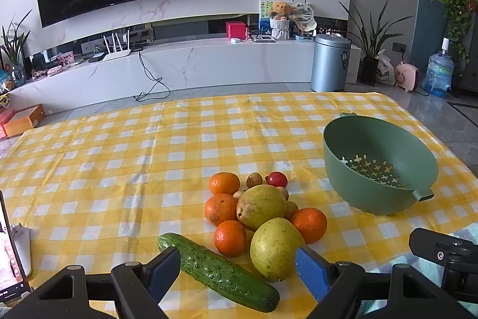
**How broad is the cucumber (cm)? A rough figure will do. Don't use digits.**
Four centimetres.

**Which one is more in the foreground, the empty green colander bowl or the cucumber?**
The cucumber.

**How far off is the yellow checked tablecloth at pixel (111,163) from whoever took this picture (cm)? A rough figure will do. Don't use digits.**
Forty-eight centimetres.

